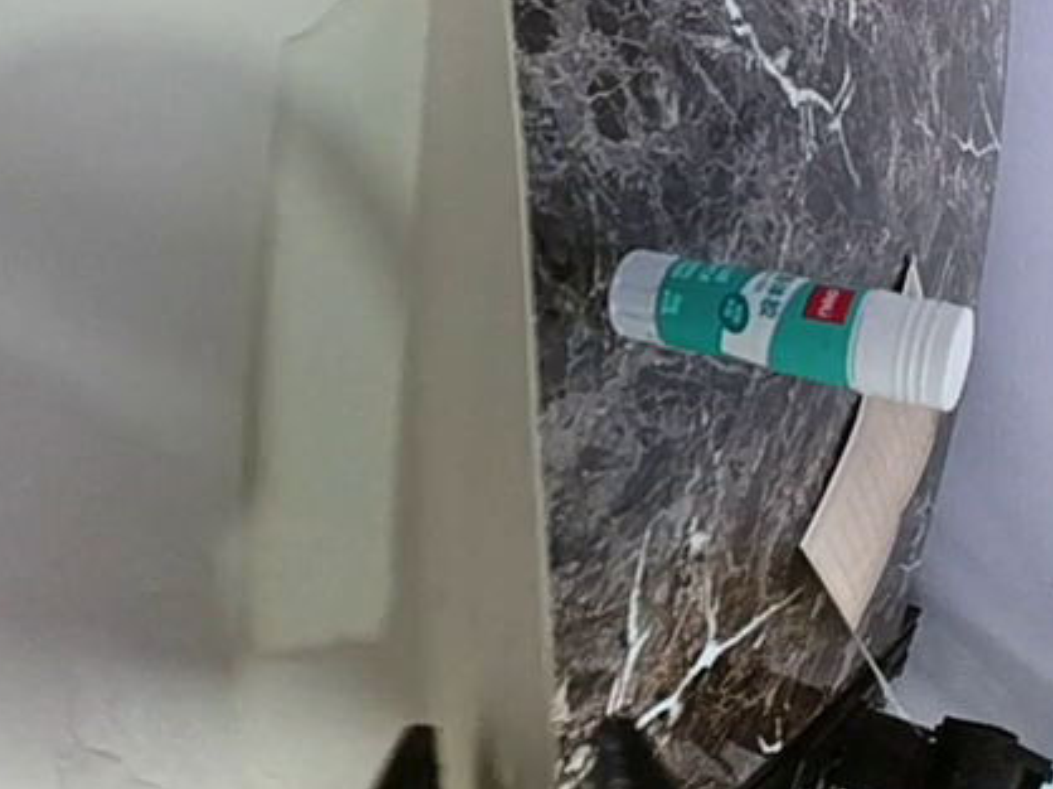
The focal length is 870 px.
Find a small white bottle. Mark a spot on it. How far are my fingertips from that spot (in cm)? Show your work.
Where the fingertips would meet: pixel (523, 756), depth ≈ 9.2 cm
Small white bottle: pixel (880, 344), depth ≈ 17.3 cm
Ahead = object depth - fingertip depth = 17.3 - 9.2 = 8.1 cm
Right of the fingertips ≈ 7.8 cm
Down from the fingertips ≈ -4.4 cm
Distance = √(ahead² + right² + down²) = √(8.1² + 7.8² + (-4.4)²) = 12.1 cm
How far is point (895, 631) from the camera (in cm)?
62.7
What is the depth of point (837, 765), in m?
0.498
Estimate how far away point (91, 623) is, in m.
0.123
